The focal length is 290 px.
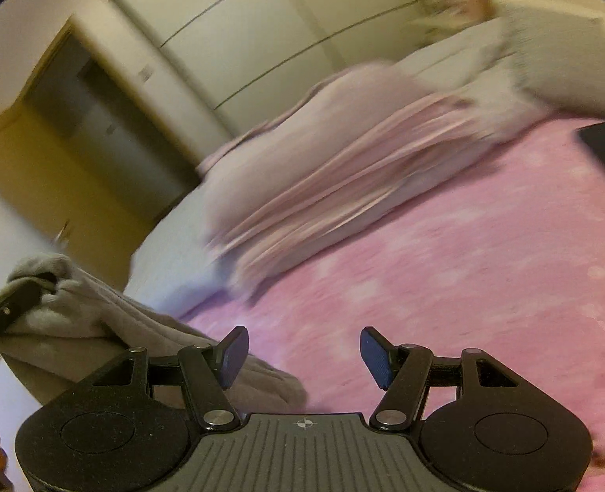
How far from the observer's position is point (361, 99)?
54.4 centimetres

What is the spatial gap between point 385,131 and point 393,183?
113mm

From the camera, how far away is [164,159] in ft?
9.030

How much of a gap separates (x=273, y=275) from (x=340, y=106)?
1.432ft

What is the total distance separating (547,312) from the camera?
34.2 centimetres

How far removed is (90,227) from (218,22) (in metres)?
1.711

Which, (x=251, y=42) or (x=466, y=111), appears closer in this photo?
(x=466, y=111)

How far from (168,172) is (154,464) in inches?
130.76

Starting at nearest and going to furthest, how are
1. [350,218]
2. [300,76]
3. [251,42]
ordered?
[350,218] < [251,42] < [300,76]

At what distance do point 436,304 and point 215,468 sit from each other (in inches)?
20.07

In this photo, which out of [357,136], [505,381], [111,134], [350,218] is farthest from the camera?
[111,134]

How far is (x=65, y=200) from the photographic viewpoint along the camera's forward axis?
1.666 meters

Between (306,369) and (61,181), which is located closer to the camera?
(306,369)

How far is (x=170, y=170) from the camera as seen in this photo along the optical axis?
2887mm

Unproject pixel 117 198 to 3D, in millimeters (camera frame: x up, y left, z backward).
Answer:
(451, 1676, -2237)

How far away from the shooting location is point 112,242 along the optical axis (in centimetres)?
196.3

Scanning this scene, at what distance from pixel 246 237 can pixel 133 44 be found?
166.0 cm

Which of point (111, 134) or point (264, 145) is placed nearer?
point (264, 145)

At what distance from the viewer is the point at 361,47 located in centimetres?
153.5

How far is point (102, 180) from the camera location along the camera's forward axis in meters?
2.141

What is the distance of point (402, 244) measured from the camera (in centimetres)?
59.4

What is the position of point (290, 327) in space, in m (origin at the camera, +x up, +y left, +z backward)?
(-0.180, 0.027, -0.626)

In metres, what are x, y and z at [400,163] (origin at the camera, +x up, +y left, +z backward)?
(0.167, -0.195, -0.545)
